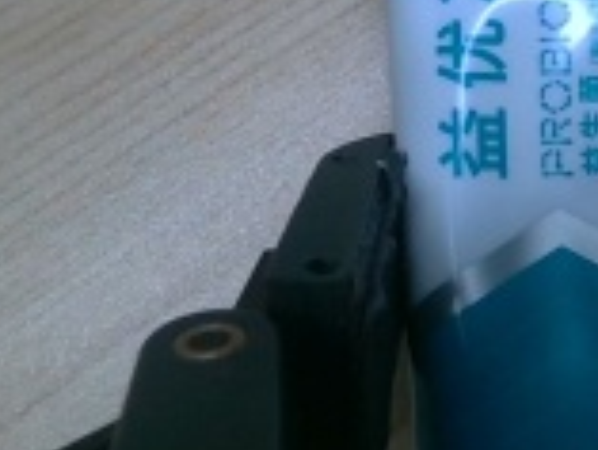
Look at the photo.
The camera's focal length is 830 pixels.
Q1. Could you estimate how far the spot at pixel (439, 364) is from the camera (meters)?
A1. Somewhere near 0.083 meters.

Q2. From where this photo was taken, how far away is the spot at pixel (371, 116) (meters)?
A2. Estimated at 0.113 meters.

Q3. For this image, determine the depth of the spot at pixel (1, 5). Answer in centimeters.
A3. The spot at pixel (1, 5) sits about 12.3 centimeters away.

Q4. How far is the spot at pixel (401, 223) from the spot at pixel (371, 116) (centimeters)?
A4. roughly 2.9 centimeters

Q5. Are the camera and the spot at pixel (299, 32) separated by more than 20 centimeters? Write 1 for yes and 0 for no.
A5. 0

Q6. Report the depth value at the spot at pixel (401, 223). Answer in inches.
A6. It's about 3.5 inches away.

